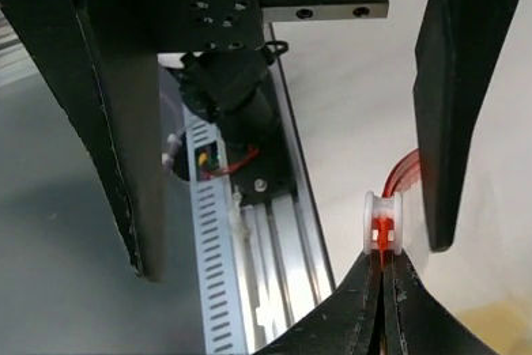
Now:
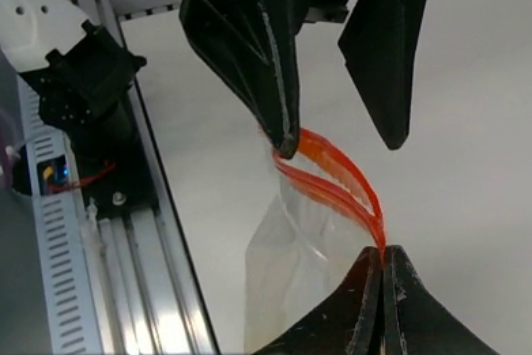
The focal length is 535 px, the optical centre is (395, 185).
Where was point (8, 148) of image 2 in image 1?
[171, 136]
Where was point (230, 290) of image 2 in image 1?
hidden
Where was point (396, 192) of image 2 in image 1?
out of view
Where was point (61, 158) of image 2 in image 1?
[214, 144]
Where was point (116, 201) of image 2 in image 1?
[258, 188]
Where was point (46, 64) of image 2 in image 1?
[182, 65]
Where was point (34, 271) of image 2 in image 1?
[191, 253]
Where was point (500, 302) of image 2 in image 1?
out of view
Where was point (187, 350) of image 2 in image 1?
hidden
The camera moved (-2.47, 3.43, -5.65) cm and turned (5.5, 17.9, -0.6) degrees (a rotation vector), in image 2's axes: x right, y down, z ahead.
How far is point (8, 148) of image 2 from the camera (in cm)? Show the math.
Match in image 1: (171, 136)
Lens distortion: too large to triangulate
Depth by eye ≈ 58.7 cm
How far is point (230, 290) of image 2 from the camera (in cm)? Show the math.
Match in image 1: hidden, so can't triangulate
Depth by eye ≈ 51.2 cm
